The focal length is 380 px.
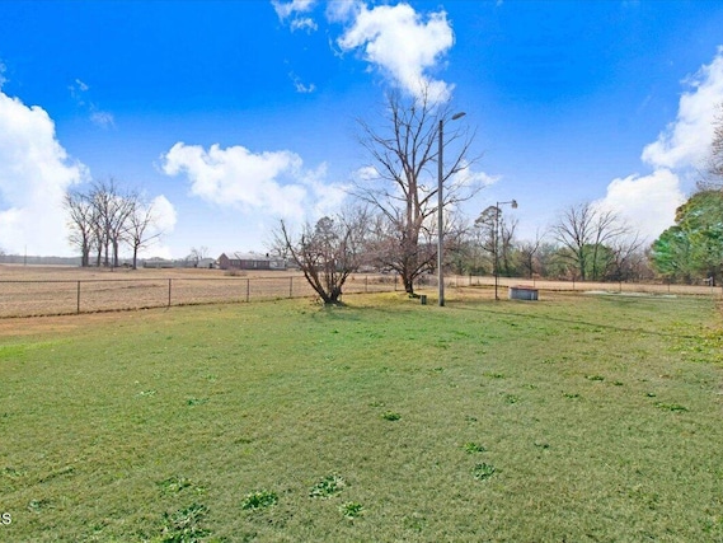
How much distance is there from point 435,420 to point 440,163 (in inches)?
556

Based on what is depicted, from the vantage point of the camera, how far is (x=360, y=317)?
43.3 ft

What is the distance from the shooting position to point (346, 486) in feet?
9.07

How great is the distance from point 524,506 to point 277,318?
11.0 metres

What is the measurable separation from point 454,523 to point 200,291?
84.5 ft

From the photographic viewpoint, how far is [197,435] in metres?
3.68

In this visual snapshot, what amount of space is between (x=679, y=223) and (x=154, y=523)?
52.5m

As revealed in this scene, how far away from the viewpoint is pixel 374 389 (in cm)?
508

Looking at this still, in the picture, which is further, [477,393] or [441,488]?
[477,393]

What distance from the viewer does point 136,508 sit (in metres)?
2.55

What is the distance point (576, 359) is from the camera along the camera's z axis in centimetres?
684

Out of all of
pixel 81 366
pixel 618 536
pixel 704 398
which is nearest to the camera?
pixel 618 536

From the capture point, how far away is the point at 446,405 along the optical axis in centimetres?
448

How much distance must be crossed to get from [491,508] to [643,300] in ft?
75.8

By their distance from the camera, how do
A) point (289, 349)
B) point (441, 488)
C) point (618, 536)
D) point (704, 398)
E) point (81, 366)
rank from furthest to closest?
point (289, 349), point (81, 366), point (704, 398), point (441, 488), point (618, 536)

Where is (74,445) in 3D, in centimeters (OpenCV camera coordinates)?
(-259, 157, 351)

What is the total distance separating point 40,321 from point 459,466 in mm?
14551

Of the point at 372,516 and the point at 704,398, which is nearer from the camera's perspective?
the point at 372,516

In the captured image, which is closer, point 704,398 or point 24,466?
point 24,466

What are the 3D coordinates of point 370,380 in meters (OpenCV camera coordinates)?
(0.14, 1.60, 5.51)

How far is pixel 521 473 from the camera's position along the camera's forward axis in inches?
113

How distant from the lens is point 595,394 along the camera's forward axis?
4.77 metres

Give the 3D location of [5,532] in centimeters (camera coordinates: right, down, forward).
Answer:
(-213, 156, 235)
